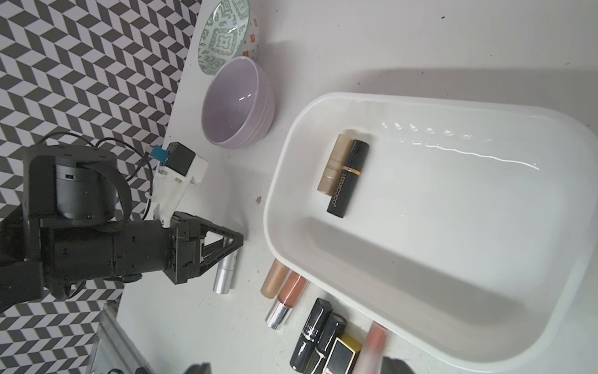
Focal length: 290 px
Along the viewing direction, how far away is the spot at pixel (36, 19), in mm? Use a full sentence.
The range from the camera to the spot at pixel (36, 19) is 450 mm.

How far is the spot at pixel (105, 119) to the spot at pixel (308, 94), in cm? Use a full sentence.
Between the spot at pixel (105, 119) and the spot at pixel (308, 94), the distance is 43.4 cm.

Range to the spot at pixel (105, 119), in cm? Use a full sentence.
Looking through the camera, the spot at pixel (105, 119) is about 55.6 cm away.

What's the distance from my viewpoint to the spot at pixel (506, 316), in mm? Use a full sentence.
The spot at pixel (506, 316) sits 232 mm from the camera.

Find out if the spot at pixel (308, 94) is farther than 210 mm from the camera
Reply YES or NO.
YES.

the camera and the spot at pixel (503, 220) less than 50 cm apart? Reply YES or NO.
YES.

